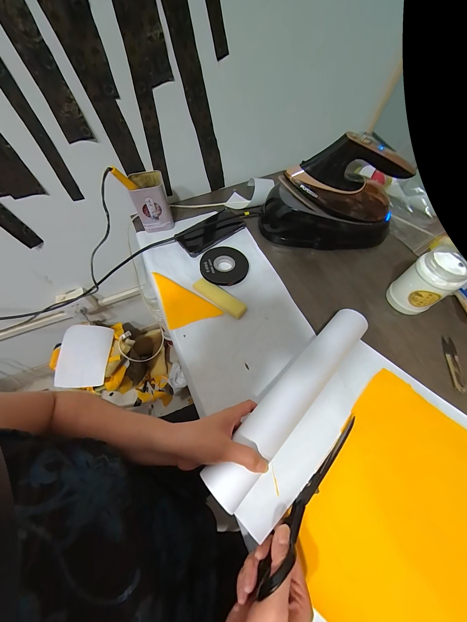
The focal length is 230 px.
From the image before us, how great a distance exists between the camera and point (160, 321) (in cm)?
94.8

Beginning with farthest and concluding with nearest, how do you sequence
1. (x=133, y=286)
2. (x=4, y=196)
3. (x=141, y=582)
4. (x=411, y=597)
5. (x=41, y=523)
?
1. (x=133, y=286)
2. (x=4, y=196)
3. (x=411, y=597)
4. (x=141, y=582)
5. (x=41, y=523)

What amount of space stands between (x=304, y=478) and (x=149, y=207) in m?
0.581

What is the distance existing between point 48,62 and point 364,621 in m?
0.895

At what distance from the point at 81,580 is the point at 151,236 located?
58.0 centimetres

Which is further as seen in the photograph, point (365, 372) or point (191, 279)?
point (191, 279)

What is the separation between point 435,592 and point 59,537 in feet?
1.407

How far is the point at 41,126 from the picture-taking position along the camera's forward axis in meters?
0.432

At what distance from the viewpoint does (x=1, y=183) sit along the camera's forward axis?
464 millimetres

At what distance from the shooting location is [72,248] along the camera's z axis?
0.633m

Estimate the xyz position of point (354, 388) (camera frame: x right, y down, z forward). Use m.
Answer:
(0.208, 0.134, 0.393)

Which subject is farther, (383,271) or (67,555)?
(383,271)

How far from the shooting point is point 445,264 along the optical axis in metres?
0.401

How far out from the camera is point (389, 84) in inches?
23.98

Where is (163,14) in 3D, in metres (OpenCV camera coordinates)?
(-0.117, -0.497, 0.385)

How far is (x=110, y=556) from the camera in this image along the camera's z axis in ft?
0.670

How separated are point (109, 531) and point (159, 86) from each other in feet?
2.190

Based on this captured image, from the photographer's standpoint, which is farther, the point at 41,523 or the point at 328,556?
the point at 328,556

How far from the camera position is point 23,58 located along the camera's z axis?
36.6 centimetres

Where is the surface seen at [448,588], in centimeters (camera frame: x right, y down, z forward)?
(26.2, 33.9, 28.0)

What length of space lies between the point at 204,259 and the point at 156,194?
0.562ft

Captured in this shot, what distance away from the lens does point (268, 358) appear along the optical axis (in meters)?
0.422

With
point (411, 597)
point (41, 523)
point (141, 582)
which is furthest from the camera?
point (411, 597)
